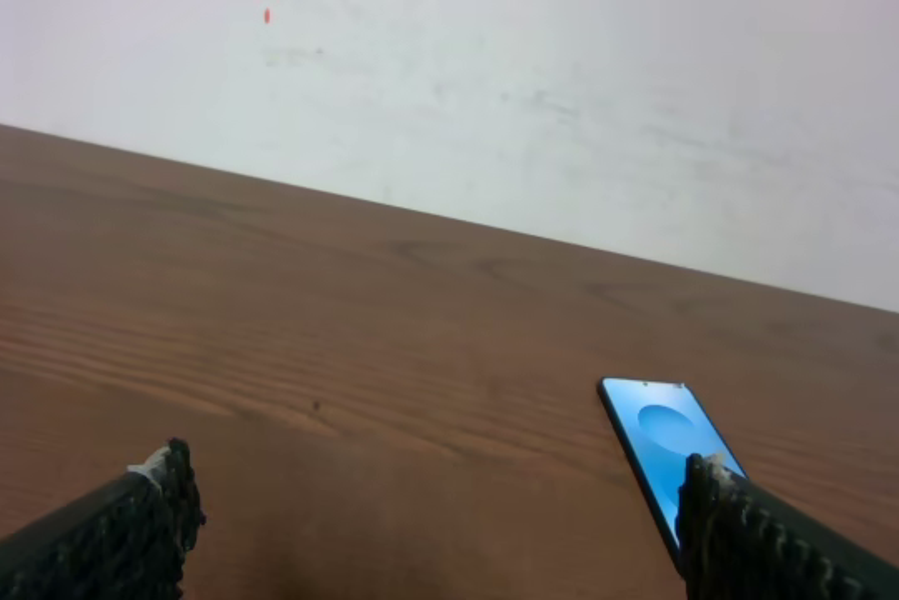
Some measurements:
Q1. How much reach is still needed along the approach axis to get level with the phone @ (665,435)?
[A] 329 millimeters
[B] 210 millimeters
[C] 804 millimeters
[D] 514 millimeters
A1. B

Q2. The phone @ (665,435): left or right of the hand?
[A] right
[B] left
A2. A

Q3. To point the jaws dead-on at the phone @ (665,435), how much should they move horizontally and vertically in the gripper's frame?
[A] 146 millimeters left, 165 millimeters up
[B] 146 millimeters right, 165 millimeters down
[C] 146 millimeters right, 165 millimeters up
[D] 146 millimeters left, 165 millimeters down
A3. B

